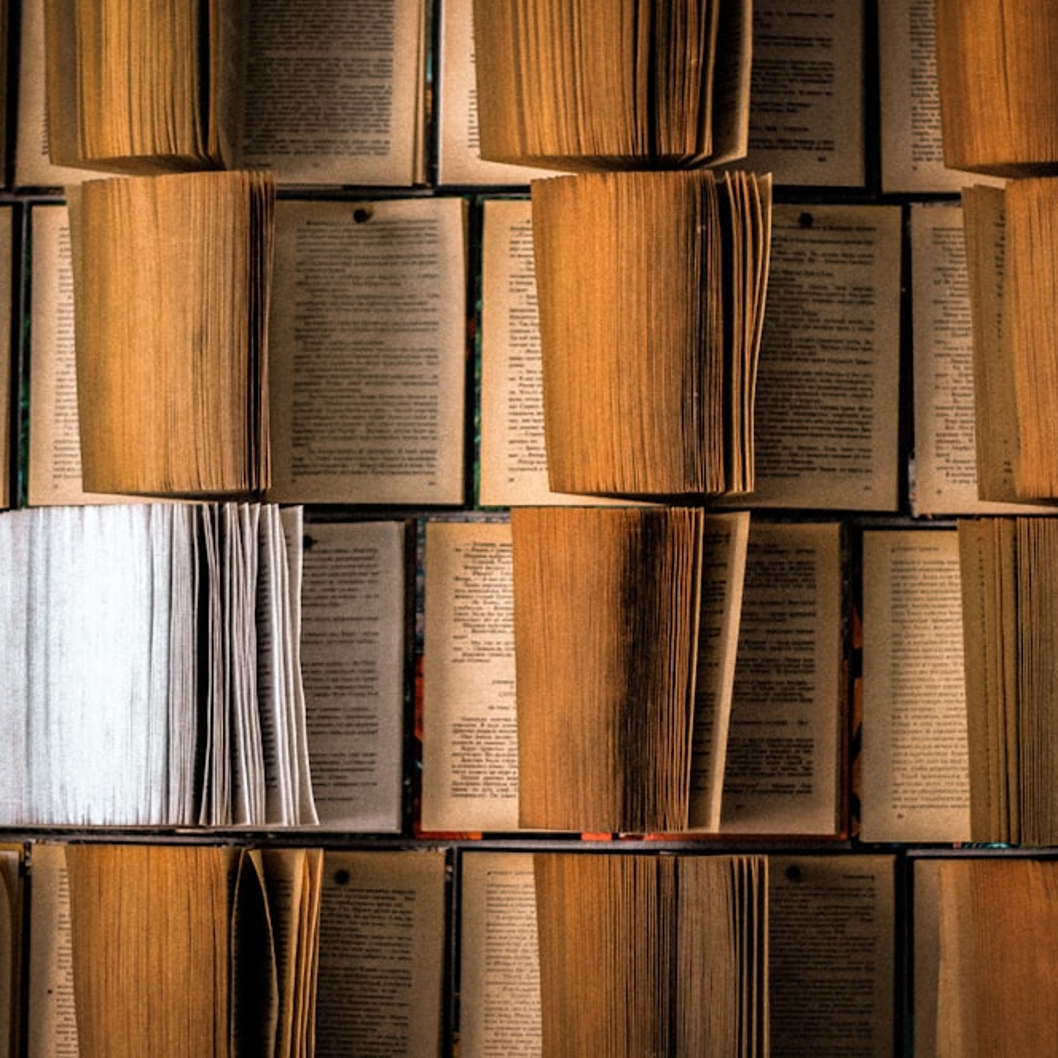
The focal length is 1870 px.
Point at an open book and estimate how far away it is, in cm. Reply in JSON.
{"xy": [317, 354], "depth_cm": 117.4}
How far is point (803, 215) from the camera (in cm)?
117.0
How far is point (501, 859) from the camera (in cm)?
116.0
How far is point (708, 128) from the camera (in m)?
1.07
